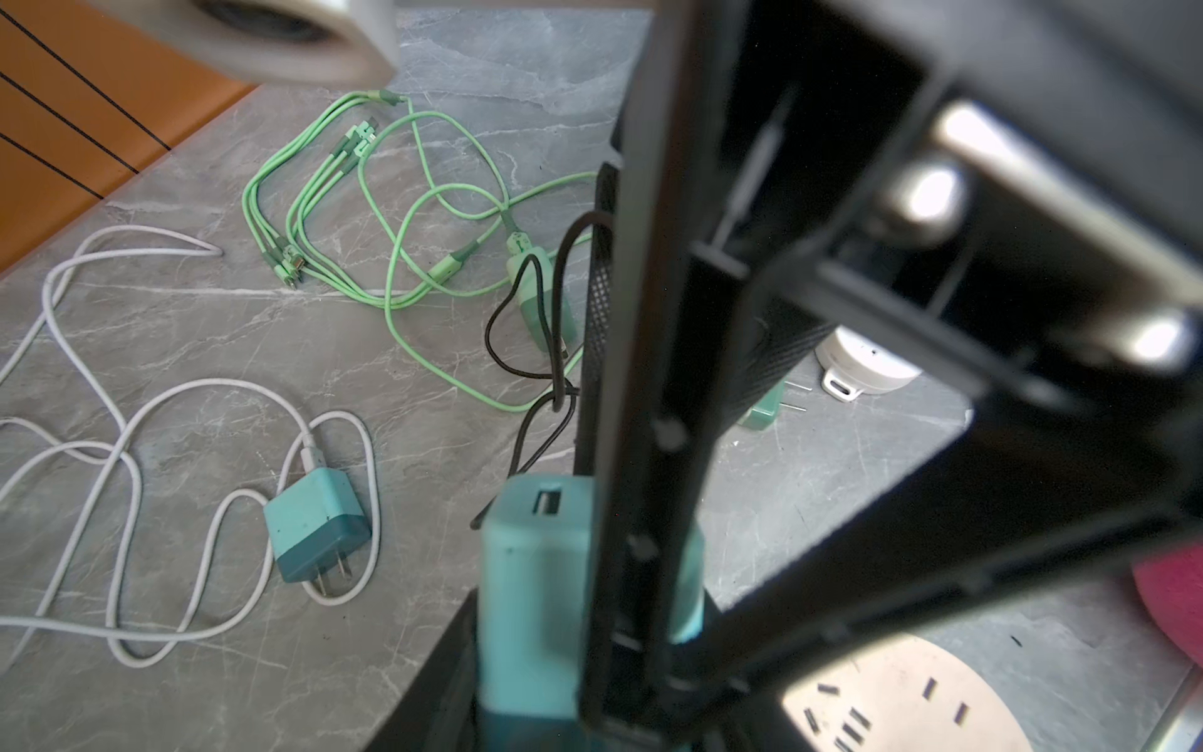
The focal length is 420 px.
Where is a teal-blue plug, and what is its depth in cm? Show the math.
Position in the image: (319, 528)
Edge pixels: (295, 483), (333, 567)
Size in the image = sqrt((333 - 295)^2 + (567 - 483)^2) = 92 px
Real size ≈ 4.9 cm
Depth = focal length * real size / size in the image = 420 * 4.9 / 92 = 22.4 cm
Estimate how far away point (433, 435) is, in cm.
26.5
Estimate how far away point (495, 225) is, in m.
0.302
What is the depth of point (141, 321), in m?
0.321
